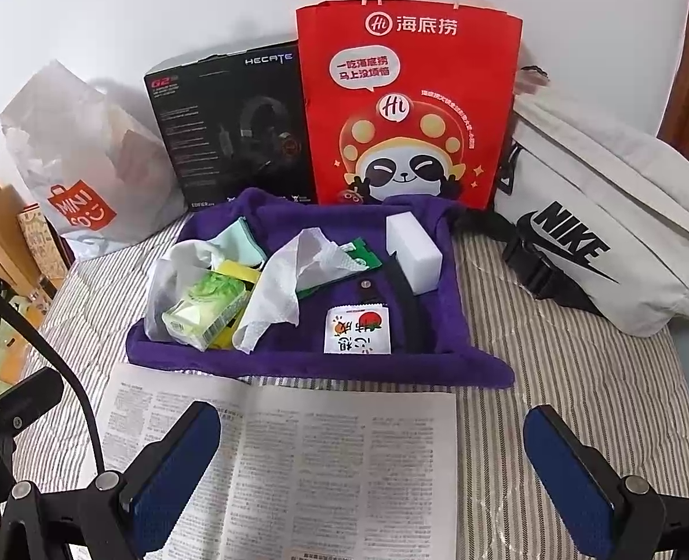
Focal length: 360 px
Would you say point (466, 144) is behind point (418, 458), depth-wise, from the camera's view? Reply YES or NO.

YES

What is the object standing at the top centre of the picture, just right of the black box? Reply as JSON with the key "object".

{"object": "paper bag with a cartoon panda on it"}

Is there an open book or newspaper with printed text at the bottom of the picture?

Yes, there is.

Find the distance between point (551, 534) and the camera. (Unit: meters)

0.203 meters

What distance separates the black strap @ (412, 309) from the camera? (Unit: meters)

0.354 meters

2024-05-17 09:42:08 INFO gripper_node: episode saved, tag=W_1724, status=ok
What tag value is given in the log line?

The tag value is W_1724.

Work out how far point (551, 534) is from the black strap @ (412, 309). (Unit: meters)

0.257 meters

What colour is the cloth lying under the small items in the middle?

Purple

